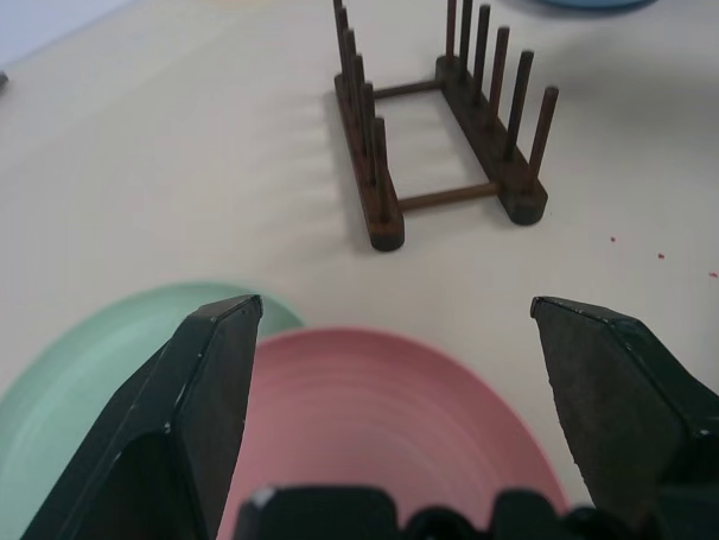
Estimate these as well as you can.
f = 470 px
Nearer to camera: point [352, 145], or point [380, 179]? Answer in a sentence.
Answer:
Point [380, 179] is in front.
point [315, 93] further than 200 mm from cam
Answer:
Yes
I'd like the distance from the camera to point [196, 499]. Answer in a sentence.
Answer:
It's roughly 66 mm from the lens.
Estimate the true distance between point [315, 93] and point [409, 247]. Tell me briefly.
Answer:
Best guess: 203 mm.
